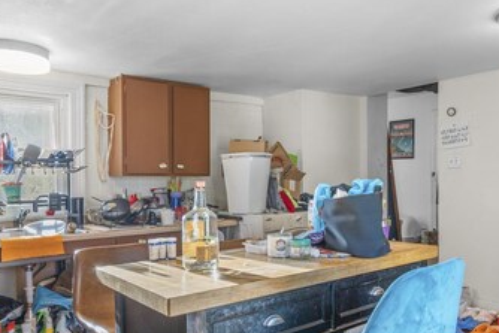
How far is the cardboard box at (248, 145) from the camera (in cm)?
447.7
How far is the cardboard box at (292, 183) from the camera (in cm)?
456.2
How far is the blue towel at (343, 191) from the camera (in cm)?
186.6
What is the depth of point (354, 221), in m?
1.710
